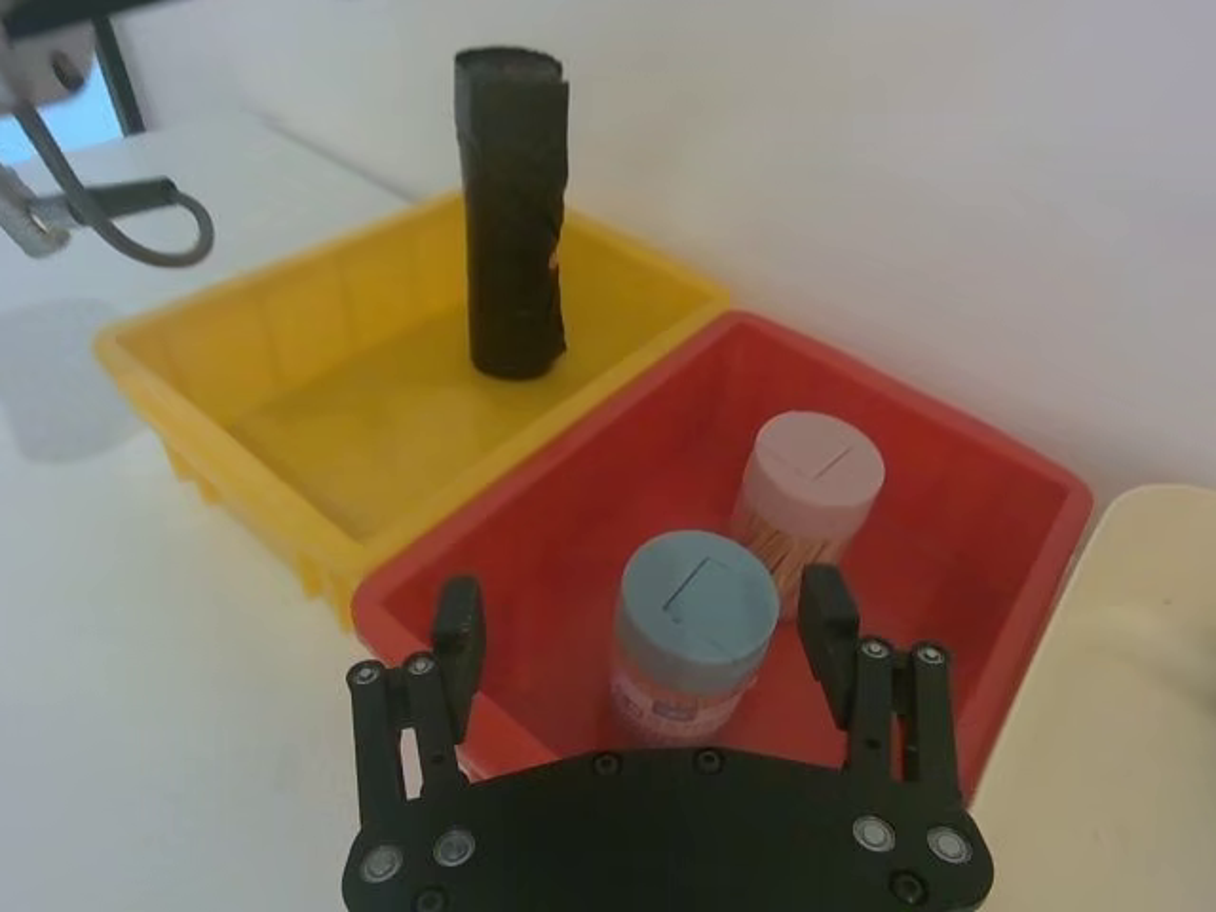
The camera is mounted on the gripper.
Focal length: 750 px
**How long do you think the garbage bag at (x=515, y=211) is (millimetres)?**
Maybe 163mm.

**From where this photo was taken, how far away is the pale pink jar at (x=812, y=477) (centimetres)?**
Maybe 27.1cm.

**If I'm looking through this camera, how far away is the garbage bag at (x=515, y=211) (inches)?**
About 13.5in from the camera.

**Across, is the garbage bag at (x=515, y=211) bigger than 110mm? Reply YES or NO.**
NO

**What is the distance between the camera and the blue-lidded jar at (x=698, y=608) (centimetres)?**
The depth is 22.6cm.

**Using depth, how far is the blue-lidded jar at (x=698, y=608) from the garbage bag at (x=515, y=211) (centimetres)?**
Estimated: 20.8cm.

